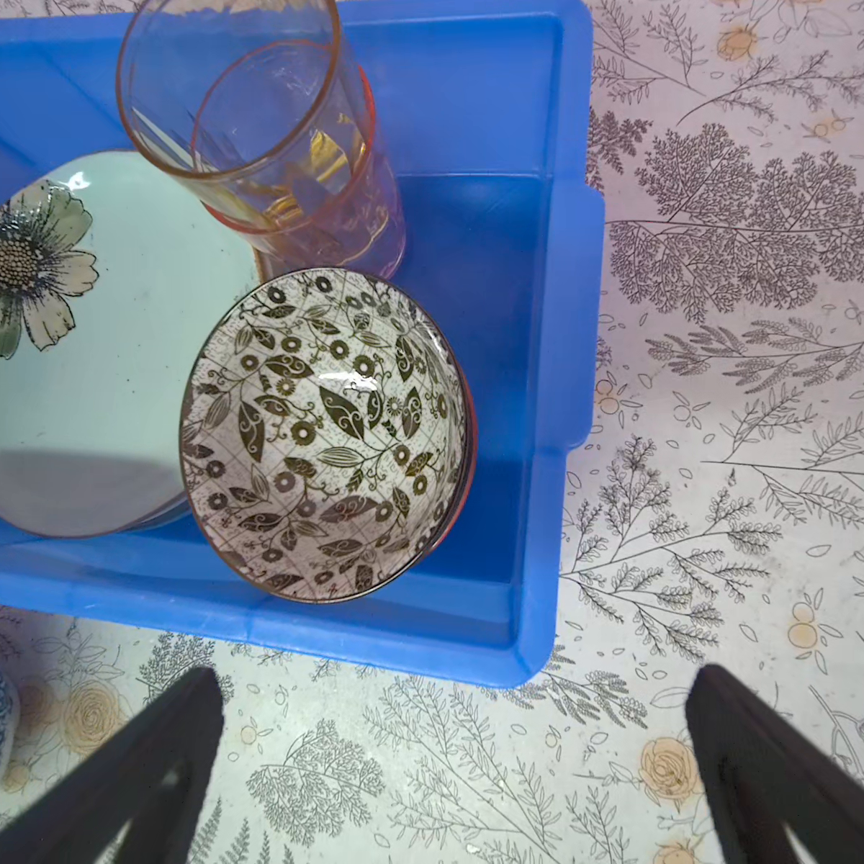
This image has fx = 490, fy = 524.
Up or down from the gripper's aim in the wrist cam: how far to the pale green flower plate at (100,271)?
(1) 3.3 cm down
(2) 3.3 cm up
(2)
depth from camera for the pale green flower plate at (100,271)
(1) 28.2 cm
(2) 56.3 cm
(1)
you're the gripper. is the black-floral bowl at (326,418) less than 11 cm from your fingertips?
(1) Yes
(2) No
(2)
Give the lateral move that would center the gripper on the pale green flower plate at (100,271).
(1) 20.2 cm right
(2) 20.2 cm left
(2)
